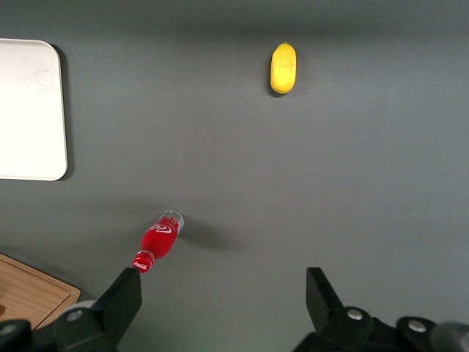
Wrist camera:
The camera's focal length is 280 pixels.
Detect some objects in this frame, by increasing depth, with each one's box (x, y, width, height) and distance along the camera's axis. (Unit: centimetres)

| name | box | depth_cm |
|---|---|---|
| red soda bottle | [133, 210, 51, 63] | 47.1 |
| yellow toy corn | [270, 43, 26, 51] | 50.4 |
| brown wooden box | [0, 254, 80, 75] | 56.1 |
| white rectangular tray | [0, 39, 67, 141] | 56.9 |

